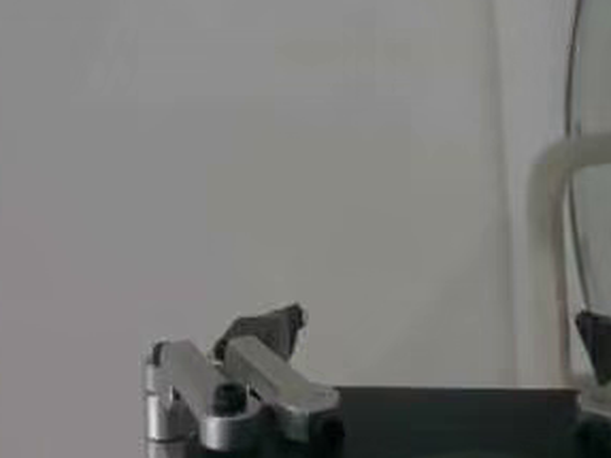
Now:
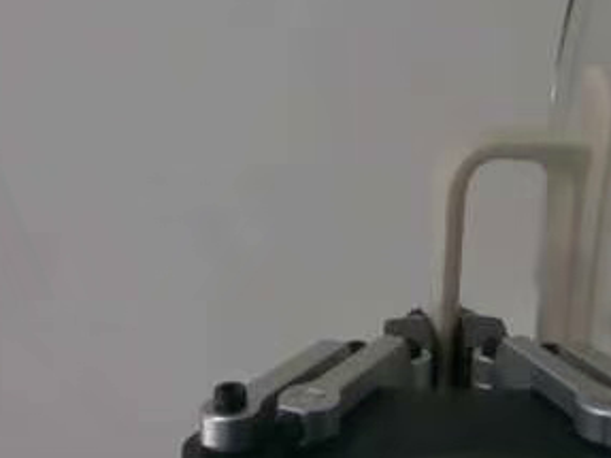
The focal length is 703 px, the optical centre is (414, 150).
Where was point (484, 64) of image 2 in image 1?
[62, 205]
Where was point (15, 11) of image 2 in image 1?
out of view
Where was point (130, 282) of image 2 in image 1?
out of view
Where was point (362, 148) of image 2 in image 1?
out of view
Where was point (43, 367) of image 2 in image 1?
out of view
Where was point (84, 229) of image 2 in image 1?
out of view
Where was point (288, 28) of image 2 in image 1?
out of view
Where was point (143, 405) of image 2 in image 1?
out of view
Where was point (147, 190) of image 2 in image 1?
out of view
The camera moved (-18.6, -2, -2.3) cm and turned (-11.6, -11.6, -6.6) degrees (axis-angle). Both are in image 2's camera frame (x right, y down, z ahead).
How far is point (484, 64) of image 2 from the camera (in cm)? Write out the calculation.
Match in image 1: (62, 205)
Lens distortion: small
Without the rotation = (62, 205) rotated by (11.6, 11.6, 6.6) degrees = (228, 33)
Disparity in x = 228 - 484 = -256 px
Pixels from centre = 228 - 414 = -186 px
Depth = (focal length · move right - pixels from centre · move ahead) / disparity = (703 · (-18.6) - (-186) · (-2.3)) / (-256) = (-13075.8 - 427.8) / (-256) = -13503.6 / (-256) = 52.7 cm
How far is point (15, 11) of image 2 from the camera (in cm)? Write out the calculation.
Match in image 1: out of view, so can't triangulate
Depth by eye ≈ 52.7 cm
